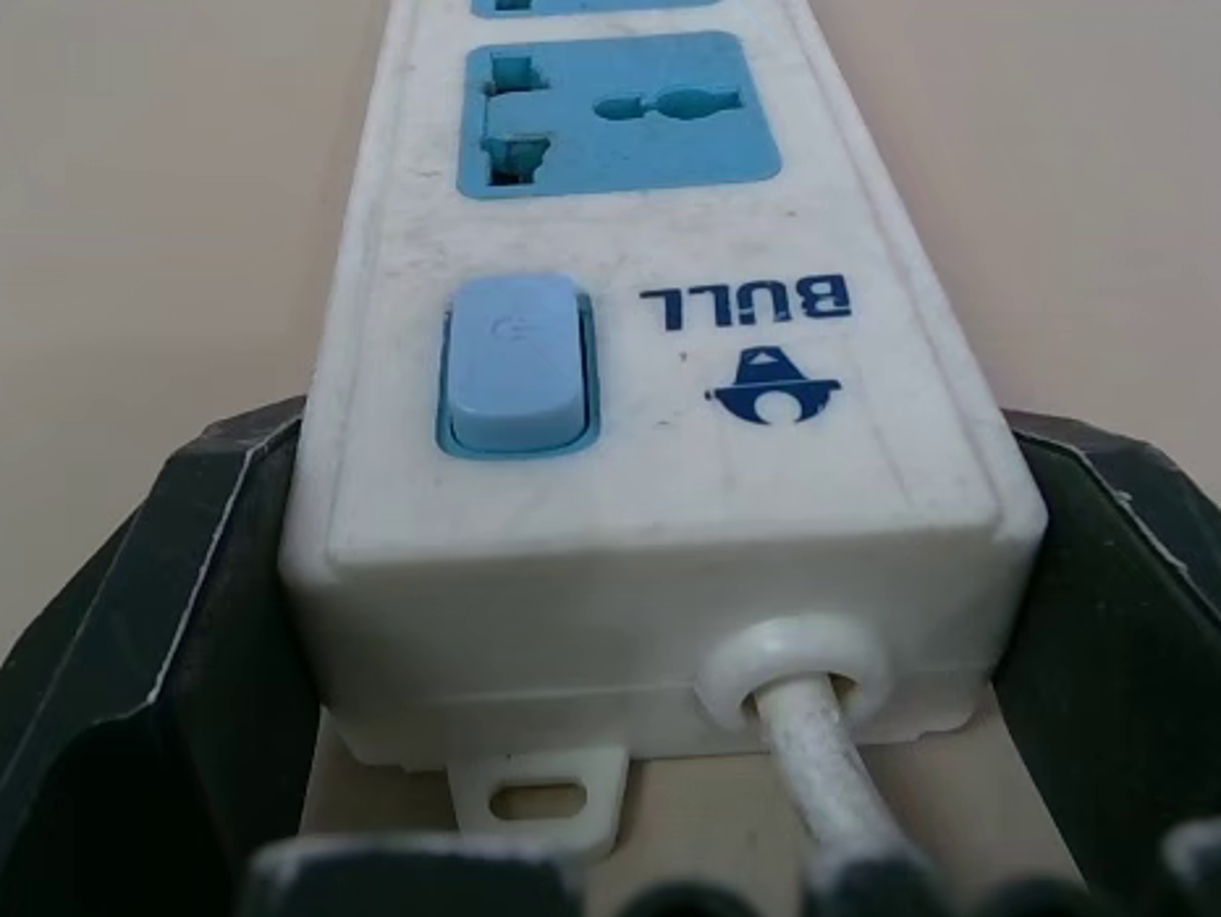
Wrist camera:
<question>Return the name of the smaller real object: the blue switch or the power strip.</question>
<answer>blue switch</answer>
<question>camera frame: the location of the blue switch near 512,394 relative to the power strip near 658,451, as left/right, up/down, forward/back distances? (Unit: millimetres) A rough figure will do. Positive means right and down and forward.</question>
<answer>-11, -4, 1</answer>
